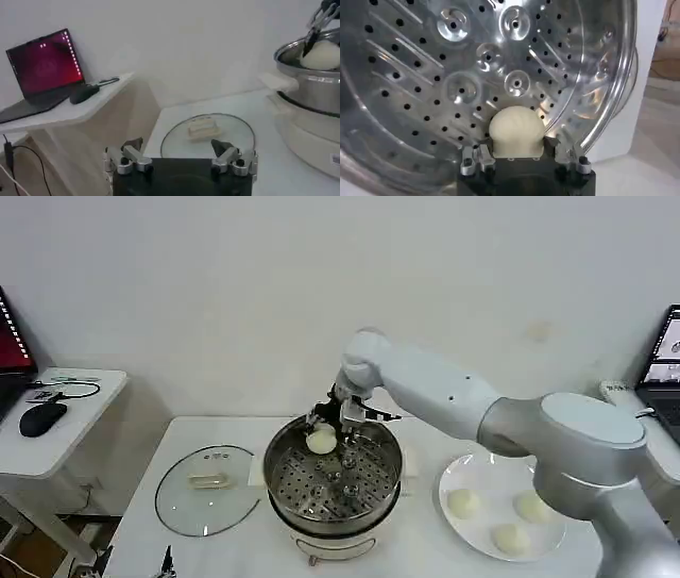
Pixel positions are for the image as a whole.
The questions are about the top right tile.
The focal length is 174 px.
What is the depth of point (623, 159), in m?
0.597
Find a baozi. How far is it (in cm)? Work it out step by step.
Position in the image: (516, 130)
Endpoints: (488, 132), (544, 132)
Size in pixels = 544 - 488 = 56 px
Actual size ≈ 6.6 cm
Depth = focal length * actual size / size in pixels = 174 * 6.6 / 56 = 20.5 cm
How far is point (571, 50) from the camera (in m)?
0.241
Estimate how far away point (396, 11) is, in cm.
16.3
